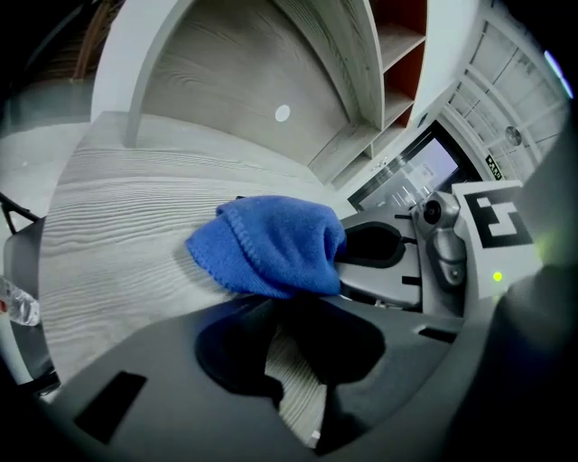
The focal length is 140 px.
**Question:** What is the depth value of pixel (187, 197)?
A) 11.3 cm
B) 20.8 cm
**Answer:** A) 11.3 cm

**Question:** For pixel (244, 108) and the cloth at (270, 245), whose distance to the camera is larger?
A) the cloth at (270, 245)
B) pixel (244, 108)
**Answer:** B) pixel (244, 108)

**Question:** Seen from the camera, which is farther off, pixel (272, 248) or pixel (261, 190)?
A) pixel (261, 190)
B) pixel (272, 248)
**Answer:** A) pixel (261, 190)

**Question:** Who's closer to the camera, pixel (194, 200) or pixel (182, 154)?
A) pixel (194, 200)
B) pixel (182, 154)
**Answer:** A) pixel (194, 200)

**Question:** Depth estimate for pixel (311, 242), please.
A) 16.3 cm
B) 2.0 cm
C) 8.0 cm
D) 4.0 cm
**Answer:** C) 8.0 cm

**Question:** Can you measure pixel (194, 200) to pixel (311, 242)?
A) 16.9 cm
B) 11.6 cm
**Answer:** B) 11.6 cm

